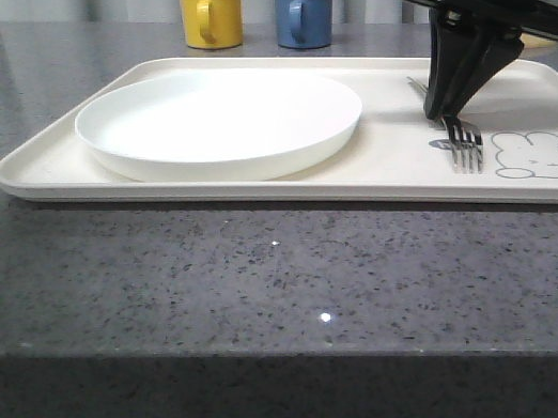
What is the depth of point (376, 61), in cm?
50.6
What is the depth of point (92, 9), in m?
0.83
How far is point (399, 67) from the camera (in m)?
0.51
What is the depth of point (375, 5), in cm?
76.4
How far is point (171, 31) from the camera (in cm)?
78.0
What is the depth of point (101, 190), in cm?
26.7
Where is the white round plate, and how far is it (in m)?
(132, 122), 0.381 m
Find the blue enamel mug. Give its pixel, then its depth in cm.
(304, 11), 59.4 cm
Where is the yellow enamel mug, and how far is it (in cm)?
(212, 12), 58.9 cm
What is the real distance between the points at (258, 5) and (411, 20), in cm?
23.9
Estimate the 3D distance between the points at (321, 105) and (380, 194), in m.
0.16
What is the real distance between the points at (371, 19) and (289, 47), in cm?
20.4
